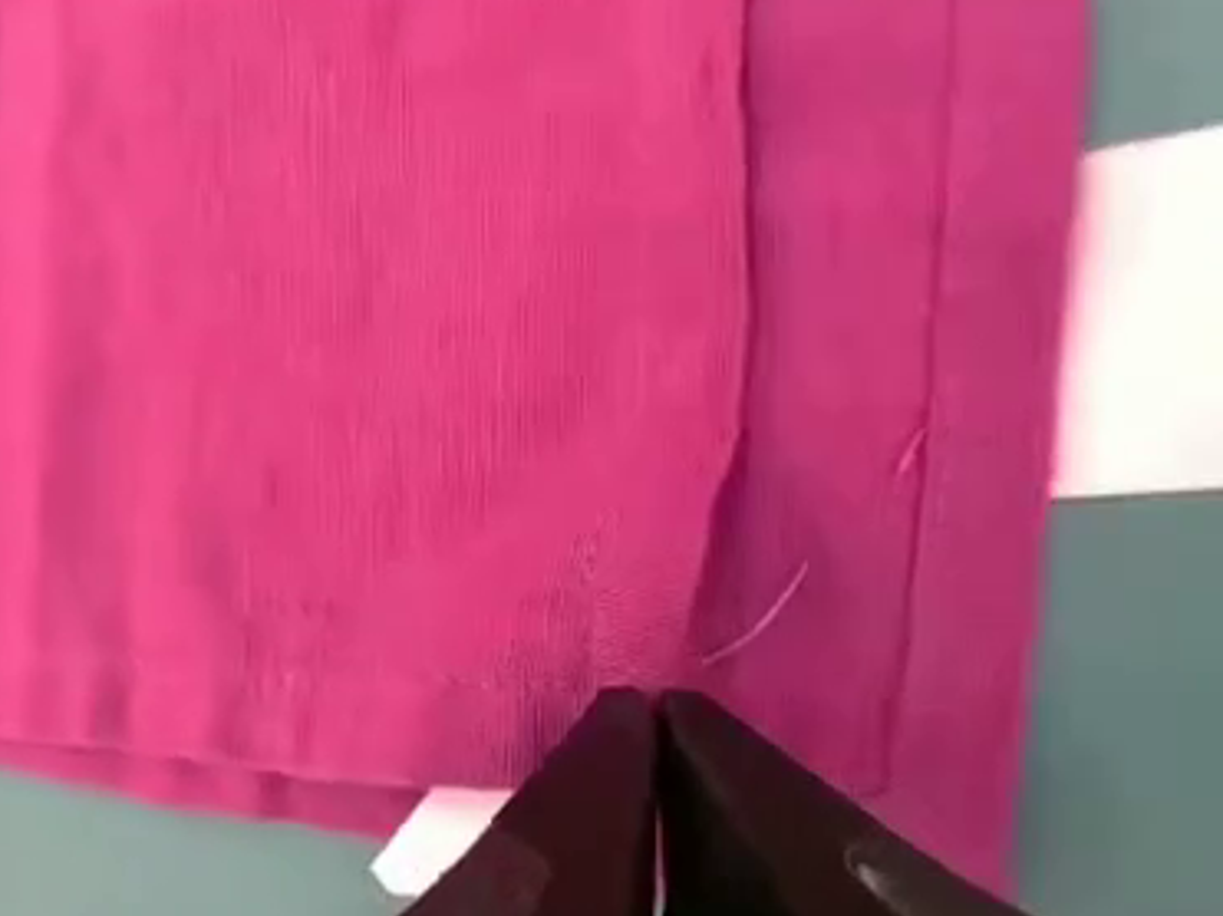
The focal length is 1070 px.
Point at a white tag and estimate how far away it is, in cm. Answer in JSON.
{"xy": [1211, 308], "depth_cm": 10.7}
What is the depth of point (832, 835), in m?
0.073
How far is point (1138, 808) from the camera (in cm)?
10.8
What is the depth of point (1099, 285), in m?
0.111
